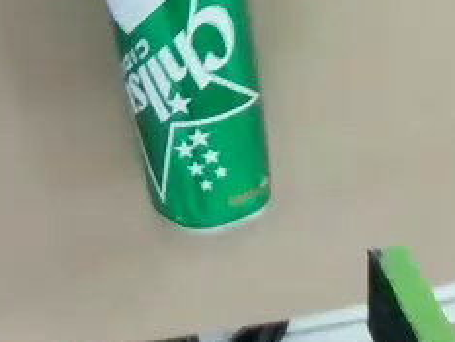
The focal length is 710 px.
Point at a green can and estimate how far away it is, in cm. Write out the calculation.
Pixel: (178, 57)
Endpoints: (119, 63), (250, 41)
Span in the image = sqrt((250 - 119)**2 + (63 - 41)**2) = 133 px
True span ~ 4.7 cm
Distance from the camera = focal length * true span / span in the image = 710 * 4.7 / 133 = 25.1 cm
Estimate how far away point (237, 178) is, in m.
0.263
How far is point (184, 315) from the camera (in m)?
0.340
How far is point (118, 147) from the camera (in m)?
0.297
